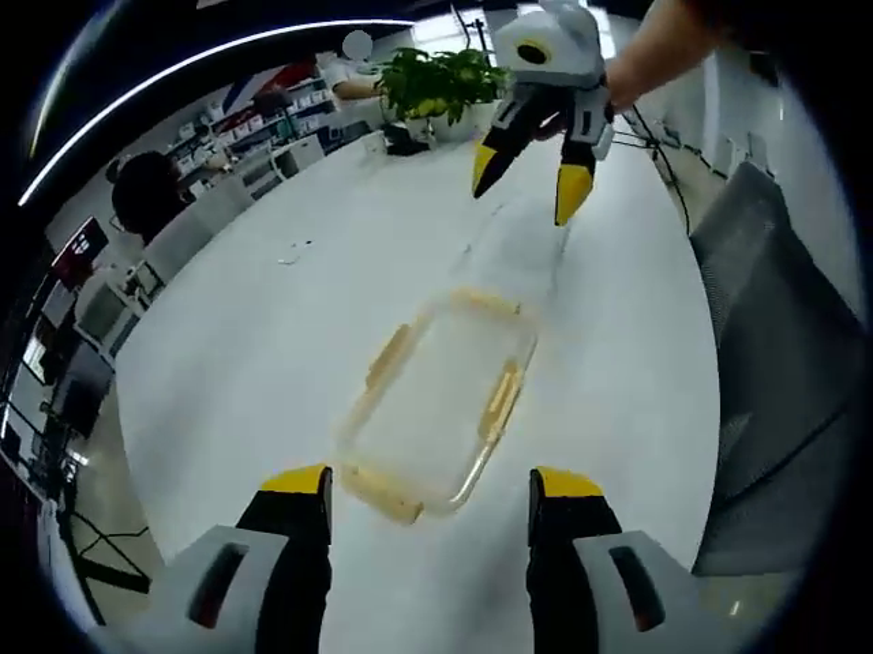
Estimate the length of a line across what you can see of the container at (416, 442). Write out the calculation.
True size ≈ 10.8 cm
Edges: (368, 370), (501, 434)
Apparent size = √((501 − 368)² + (434 − 370)²) = 148 px
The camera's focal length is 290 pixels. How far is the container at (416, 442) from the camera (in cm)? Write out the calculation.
Distance from the camera = focal length × true size ÷ apparent size = 290 × 10.8 ÷ 148 = 21.2 cm
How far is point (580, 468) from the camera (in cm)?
16.5
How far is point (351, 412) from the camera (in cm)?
22.9
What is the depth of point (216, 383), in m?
0.286
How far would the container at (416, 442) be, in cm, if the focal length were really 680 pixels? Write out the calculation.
Distance from the camera = focal length × true size ÷ apparent size = 680 × 10.8 ÷ 148 = 49.6 cm
